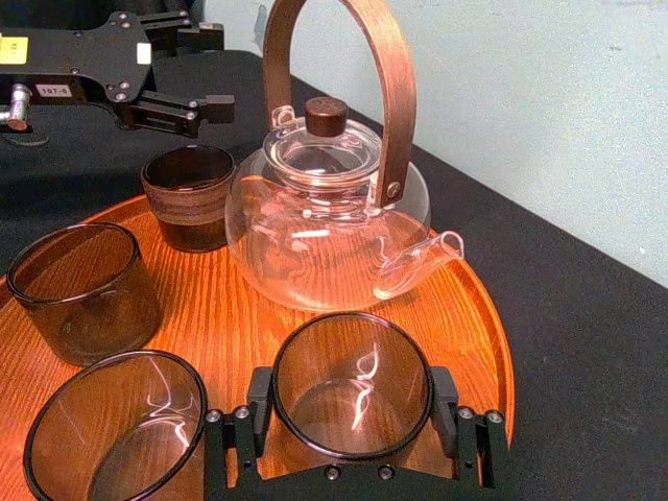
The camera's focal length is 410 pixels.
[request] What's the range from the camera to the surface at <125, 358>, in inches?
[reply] That's 7.2 inches.
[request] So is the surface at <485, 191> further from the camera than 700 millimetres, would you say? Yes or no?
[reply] no
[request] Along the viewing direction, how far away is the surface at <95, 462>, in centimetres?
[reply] Close to 19.4 centimetres.
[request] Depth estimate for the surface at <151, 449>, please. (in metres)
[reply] Somewhere near 0.207 metres.
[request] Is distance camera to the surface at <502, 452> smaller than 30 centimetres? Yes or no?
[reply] yes
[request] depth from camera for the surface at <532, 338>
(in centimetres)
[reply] About 27.3 centimetres from the camera.
